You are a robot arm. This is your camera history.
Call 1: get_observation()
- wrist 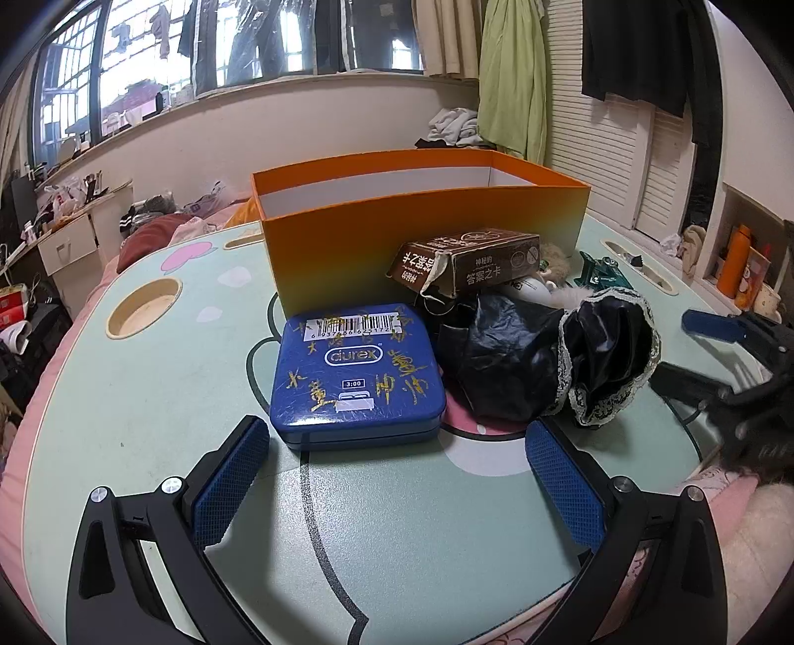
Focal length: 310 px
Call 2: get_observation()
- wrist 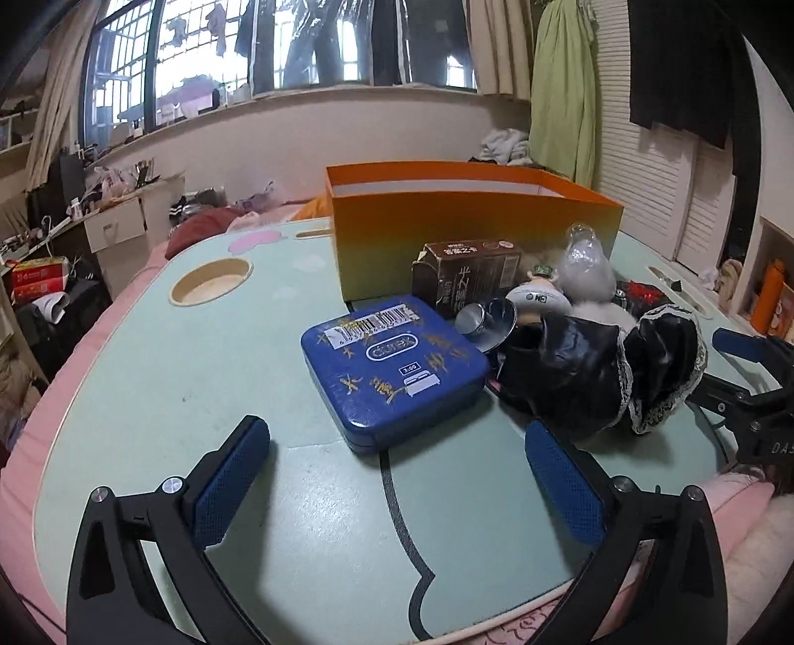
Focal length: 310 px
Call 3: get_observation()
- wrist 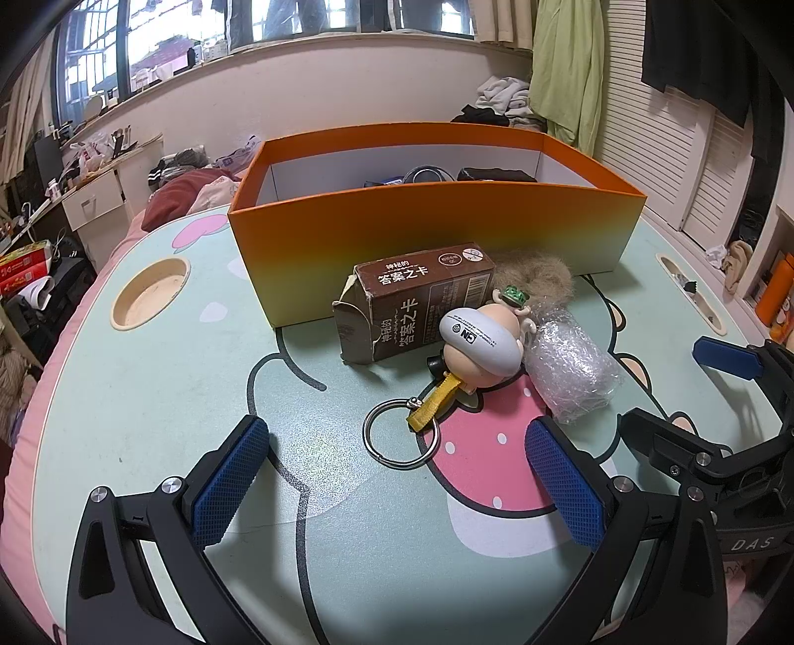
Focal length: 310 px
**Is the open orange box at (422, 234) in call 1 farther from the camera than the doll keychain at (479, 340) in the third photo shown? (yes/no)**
yes

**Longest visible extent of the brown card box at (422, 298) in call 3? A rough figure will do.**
3 in

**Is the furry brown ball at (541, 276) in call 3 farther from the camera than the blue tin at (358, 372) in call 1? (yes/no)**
yes

